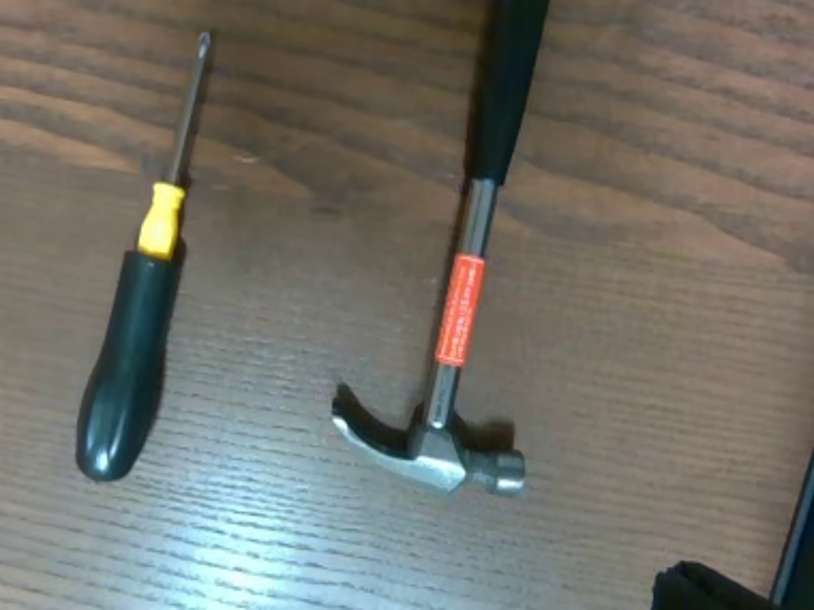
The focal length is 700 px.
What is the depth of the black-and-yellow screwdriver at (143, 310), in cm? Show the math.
Real size ≈ 15.1 cm
Endpoints: (101, 479), (212, 37)
Apparent size = √((212 - 101)² + (479 - 37)²) = 456 px
Depth = focal length × real size / apparent size = 700 × 15.1 / 456 = 23.2 cm
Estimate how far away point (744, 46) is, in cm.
22.6
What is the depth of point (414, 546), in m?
0.25
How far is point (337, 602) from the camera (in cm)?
24.9
